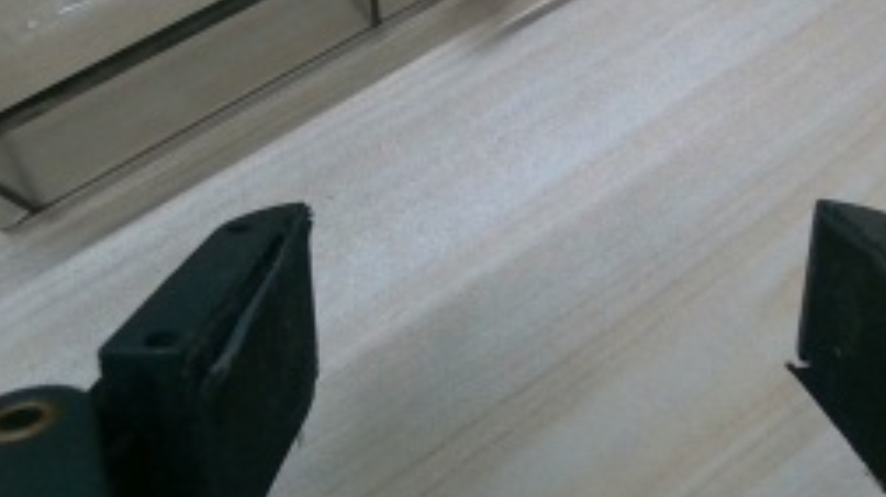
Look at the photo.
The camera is 134 mm above the work surface.
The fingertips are 28 mm off the work surface.
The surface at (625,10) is 0 mm above the work surface.
